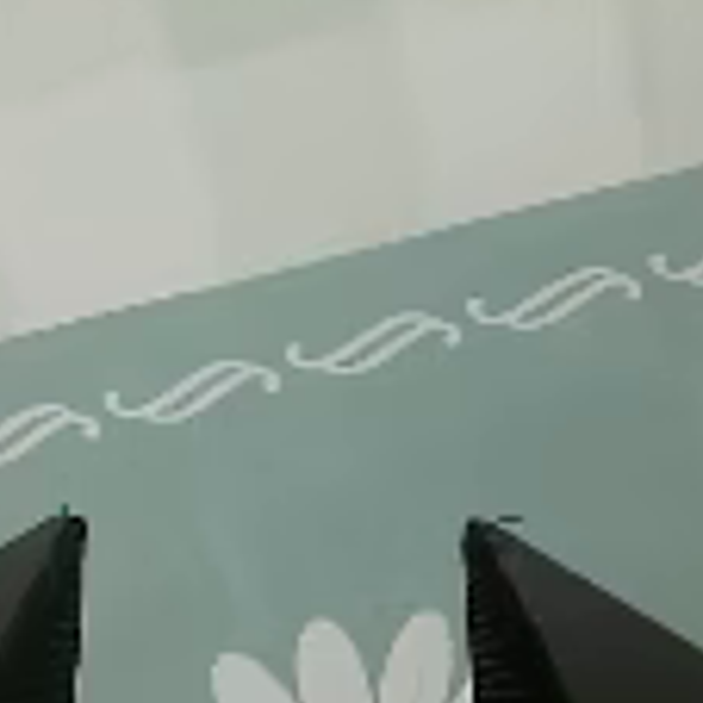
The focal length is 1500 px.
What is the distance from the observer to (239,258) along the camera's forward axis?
0.879 ft

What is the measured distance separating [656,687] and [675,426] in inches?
8.05

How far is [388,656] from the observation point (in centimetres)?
29.8

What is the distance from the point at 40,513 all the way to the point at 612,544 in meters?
0.111

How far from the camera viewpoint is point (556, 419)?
0.937 ft

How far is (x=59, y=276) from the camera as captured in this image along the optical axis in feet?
0.869

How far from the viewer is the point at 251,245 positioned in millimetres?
267

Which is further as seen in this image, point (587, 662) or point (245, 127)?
point (245, 127)

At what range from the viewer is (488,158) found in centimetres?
26.7

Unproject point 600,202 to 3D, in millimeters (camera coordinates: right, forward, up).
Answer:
(45, 273, 27)

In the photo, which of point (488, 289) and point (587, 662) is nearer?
point (587, 662)

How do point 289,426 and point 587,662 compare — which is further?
point 289,426

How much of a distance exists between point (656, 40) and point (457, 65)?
0.035 meters

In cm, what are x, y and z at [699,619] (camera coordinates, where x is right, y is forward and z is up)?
(7.0, 30.4, -5.4)

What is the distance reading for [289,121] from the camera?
26.1cm

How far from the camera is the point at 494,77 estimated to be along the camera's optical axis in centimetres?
26.3

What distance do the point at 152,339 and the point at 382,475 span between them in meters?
0.051

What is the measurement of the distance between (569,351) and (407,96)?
58 mm

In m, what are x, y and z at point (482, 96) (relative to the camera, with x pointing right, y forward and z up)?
(0.023, 0.263, 0.045)

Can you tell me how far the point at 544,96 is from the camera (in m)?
0.265

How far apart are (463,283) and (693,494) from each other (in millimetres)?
64
